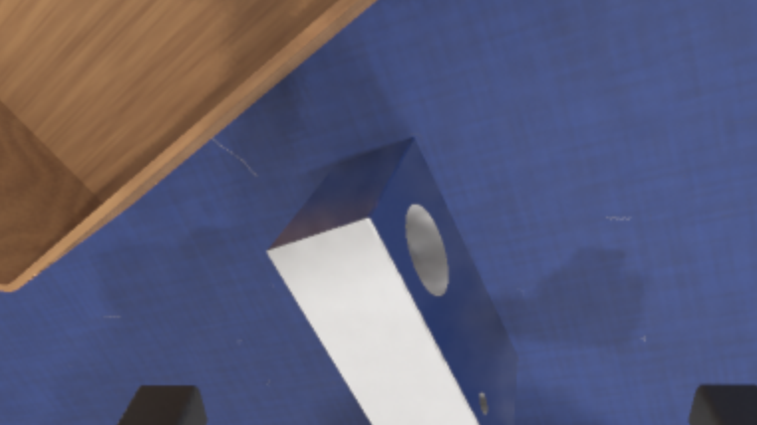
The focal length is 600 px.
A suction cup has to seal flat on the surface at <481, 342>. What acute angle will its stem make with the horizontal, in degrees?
~0°

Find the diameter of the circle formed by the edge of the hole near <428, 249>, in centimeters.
~2.4 cm

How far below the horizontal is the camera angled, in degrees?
~58°

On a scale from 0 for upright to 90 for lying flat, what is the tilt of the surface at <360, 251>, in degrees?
~90°

